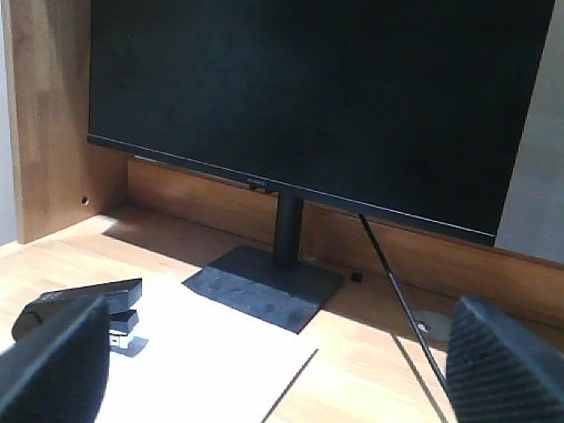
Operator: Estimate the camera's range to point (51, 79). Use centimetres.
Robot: 74.8 cm
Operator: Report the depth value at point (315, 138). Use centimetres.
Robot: 59.7 cm
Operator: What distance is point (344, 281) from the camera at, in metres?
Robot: 0.758 m
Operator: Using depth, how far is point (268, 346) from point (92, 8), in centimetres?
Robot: 46.3 cm
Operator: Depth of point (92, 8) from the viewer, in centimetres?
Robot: 68.7 cm
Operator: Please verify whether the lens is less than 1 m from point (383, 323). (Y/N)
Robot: Y
